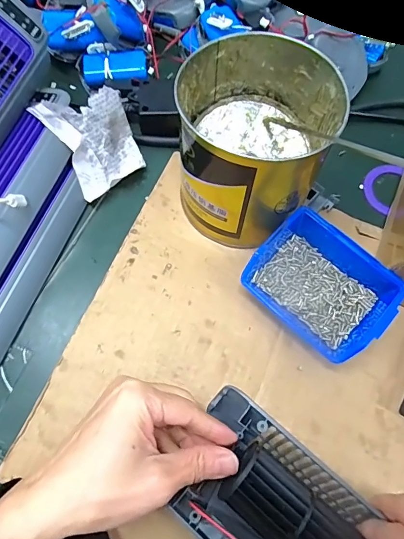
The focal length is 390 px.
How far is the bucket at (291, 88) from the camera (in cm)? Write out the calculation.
Opposite edges: (255, 32), (255, 248)
True size ≈ 18.3 cm
Size in the image = 248 - 32 = 216 px
Depth = focal length × true size / size in the image = 390 × 18.3 / 216 = 33.0 cm
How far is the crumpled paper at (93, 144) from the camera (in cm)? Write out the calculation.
Opposite edges: (42, 101), (103, 195)
True size ≈ 10.5 cm
Size in the image = √((103 - 42)² + (195 - 101)²) = 112 px
Depth = focal length × true size / size in the image = 390 × 10.5 / 112 = 36.6 cm
